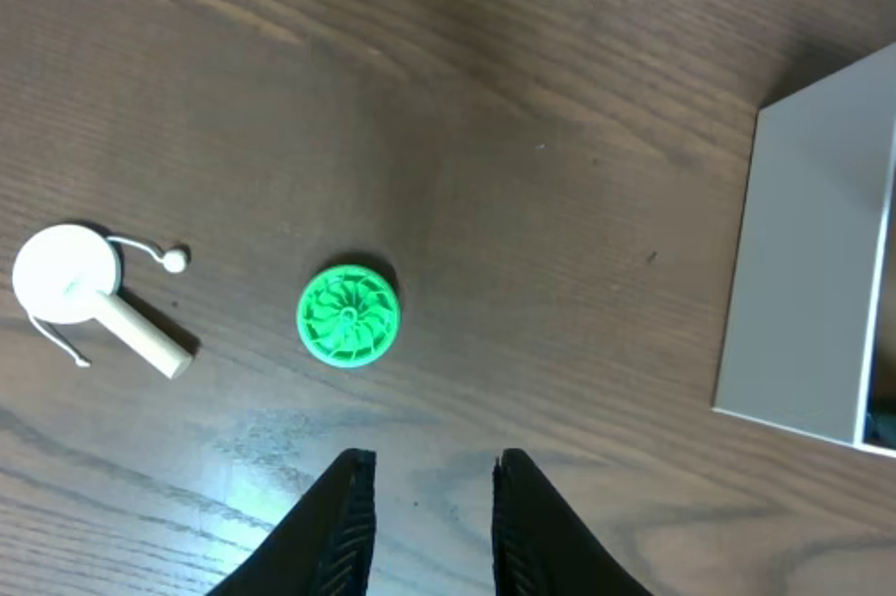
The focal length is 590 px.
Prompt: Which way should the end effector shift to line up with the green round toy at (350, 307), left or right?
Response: Left

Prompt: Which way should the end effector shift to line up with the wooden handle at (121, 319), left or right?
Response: Left

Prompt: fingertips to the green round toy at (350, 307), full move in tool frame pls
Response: 1.4 inches left, 2.9 inches down, 7.4 inches forward

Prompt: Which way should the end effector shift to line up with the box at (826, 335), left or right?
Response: Right

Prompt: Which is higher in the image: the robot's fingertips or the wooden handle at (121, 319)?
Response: The wooden handle at (121, 319)

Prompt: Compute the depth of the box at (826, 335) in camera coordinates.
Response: About 10.4 inches

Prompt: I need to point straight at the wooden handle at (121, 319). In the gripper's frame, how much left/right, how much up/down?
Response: 6.0 inches left, 3.1 inches down

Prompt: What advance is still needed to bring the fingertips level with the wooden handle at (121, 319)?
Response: About 7.2 inches

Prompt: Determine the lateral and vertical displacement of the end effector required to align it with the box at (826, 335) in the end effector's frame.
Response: 7.3 inches right, 2.8 inches down

